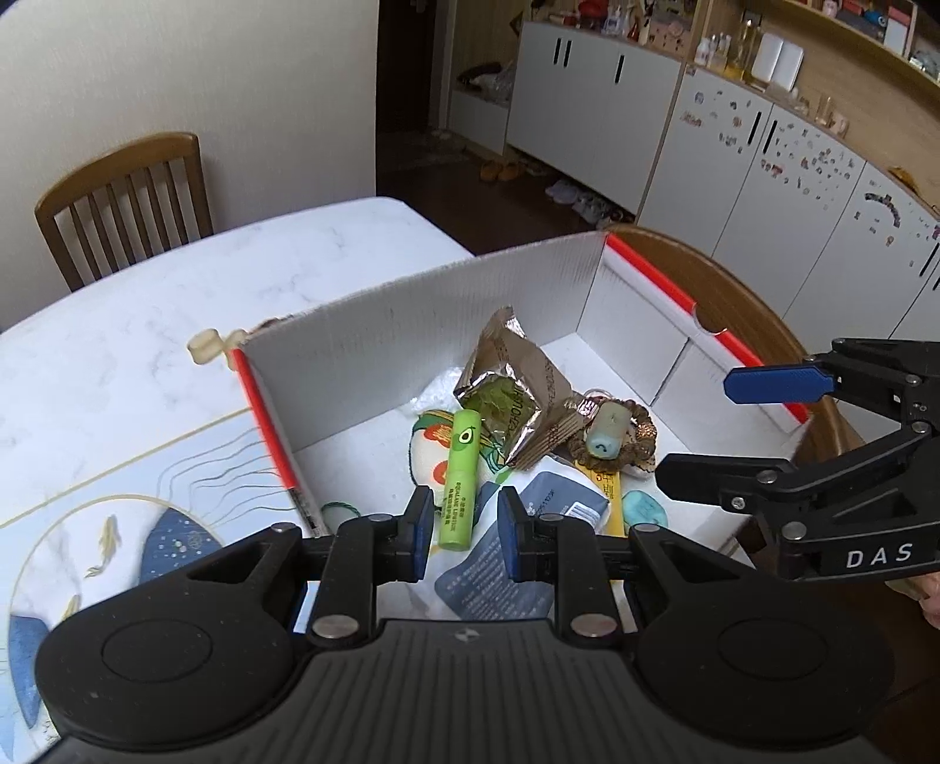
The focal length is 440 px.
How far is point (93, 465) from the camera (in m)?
0.26
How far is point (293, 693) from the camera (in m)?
0.04
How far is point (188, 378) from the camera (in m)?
0.32
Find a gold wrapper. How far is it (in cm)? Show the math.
Pixel: (517, 391)
Edge pixels: (477, 345), (543, 430)
Span in pixels = sqrt((543 - 477)**2 + (430 - 345)**2) = 108 px
True span ~ 6.2 cm
Distance = focal length * true span / span in pixels = 440 * 6.2 / 108 = 25.3 cm
